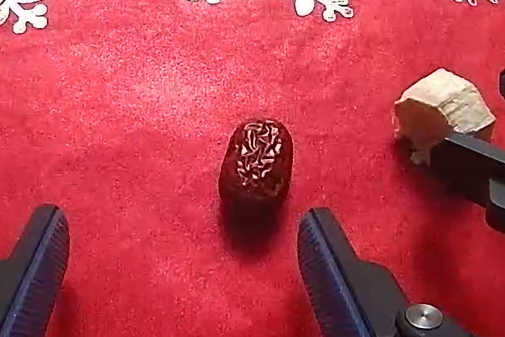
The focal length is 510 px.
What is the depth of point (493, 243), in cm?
13.7
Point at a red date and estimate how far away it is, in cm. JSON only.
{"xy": [258, 159], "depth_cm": 13.3}
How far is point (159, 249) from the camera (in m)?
0.136
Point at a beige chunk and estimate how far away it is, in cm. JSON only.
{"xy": [441, 104], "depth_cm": 13.3}
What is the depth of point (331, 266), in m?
0.096
